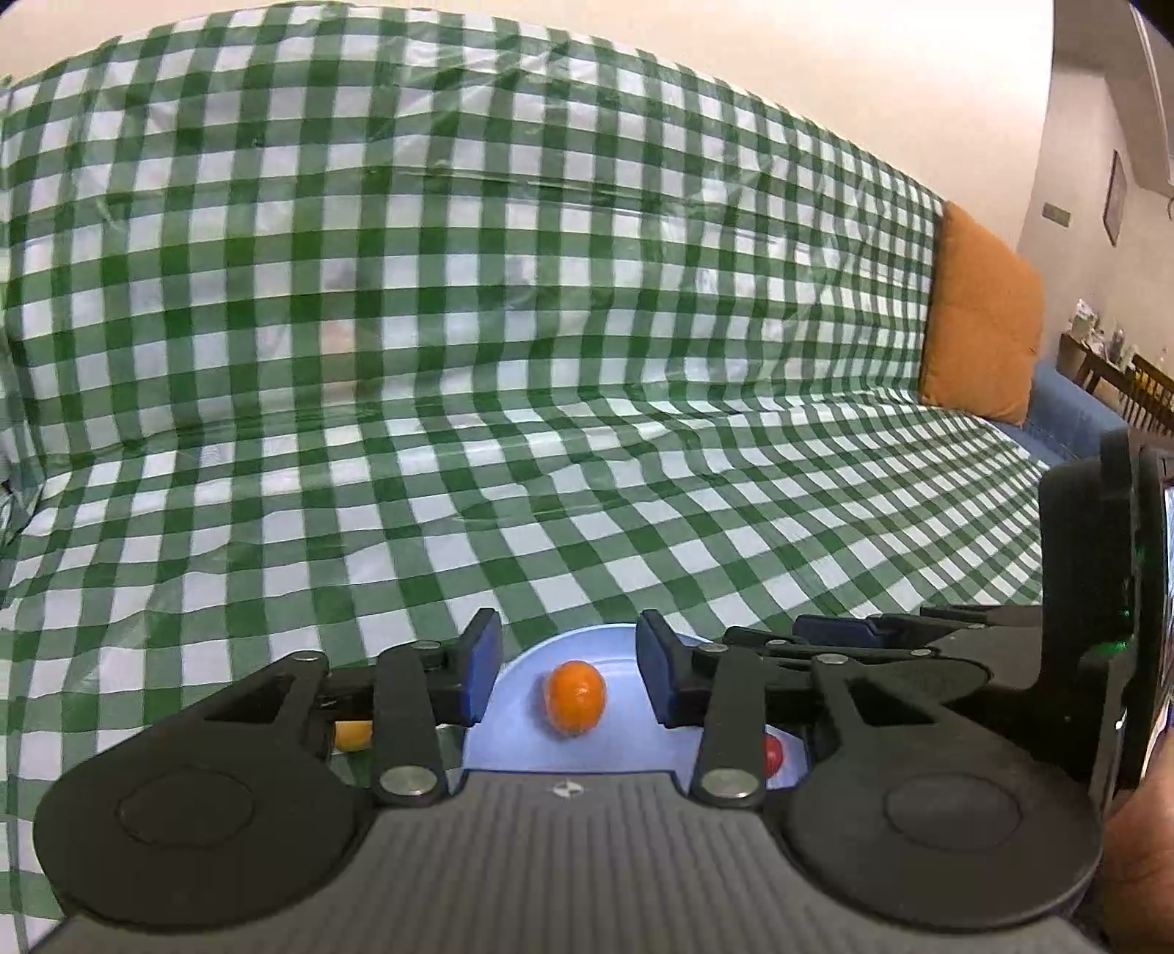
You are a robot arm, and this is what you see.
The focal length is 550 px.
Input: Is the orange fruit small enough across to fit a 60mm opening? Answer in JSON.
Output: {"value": true}
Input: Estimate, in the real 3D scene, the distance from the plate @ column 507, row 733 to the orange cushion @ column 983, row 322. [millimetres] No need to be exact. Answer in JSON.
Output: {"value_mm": 1215}
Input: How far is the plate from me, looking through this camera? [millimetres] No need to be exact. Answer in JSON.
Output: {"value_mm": 278}
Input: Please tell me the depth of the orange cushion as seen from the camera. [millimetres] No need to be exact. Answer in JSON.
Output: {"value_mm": 891}
